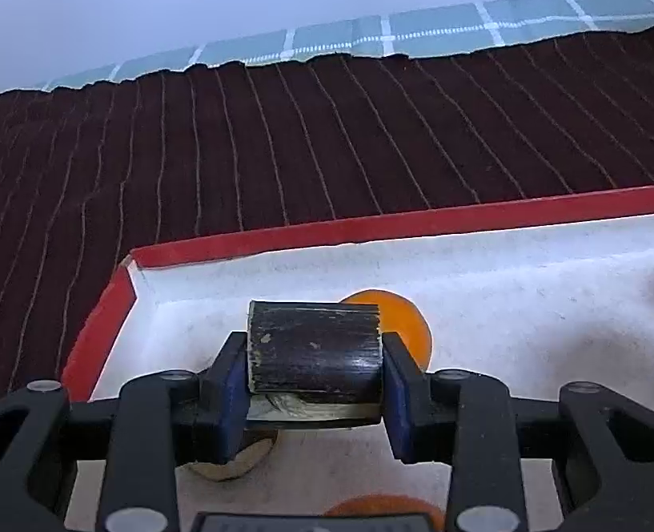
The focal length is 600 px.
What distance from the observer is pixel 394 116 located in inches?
14.65

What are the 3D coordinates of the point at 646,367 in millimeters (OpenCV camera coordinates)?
(122, 41, 205)

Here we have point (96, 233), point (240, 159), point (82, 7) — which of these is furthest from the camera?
point (82, 7)

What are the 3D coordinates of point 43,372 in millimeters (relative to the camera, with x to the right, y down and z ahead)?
(-134, 53, 260)

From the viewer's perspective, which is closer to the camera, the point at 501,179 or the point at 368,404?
the point at 368,404

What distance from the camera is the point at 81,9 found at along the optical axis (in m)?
0.800

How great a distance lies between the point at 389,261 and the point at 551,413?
163 mm

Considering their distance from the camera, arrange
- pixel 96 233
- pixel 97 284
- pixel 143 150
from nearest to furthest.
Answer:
pixel 97 284 < pixel 96 233 < pixel 143 150

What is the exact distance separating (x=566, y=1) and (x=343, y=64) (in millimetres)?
236

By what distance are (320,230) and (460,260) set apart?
61 mm

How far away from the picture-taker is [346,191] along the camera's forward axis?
1.067 ft

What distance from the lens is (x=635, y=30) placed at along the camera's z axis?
1.391ft

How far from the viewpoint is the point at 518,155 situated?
12.69 inches

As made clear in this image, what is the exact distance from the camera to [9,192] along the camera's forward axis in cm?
39.7

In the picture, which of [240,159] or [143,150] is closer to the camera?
[240,159]

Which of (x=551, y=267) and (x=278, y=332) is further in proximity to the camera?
(x=551, y=267)

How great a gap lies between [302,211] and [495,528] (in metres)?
0.264

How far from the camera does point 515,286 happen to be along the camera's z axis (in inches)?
9.77

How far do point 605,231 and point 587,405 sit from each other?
0.175 m

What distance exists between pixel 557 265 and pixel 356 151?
150 mm

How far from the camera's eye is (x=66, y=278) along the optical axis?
31.0 centimetres

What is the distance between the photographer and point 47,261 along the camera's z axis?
0.323 meters

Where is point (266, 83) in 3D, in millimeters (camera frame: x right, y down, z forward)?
(-46, -139, 443)
